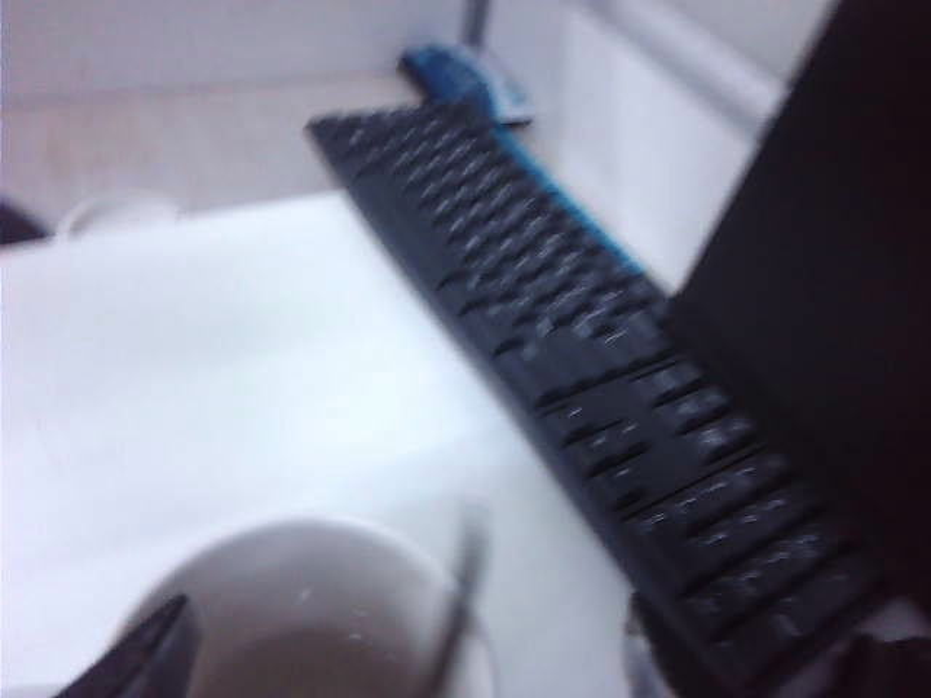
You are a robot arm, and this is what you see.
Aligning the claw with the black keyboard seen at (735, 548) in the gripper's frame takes 12 centimetres right and 14 centimetres down.
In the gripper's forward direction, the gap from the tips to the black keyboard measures 14 centimetres.
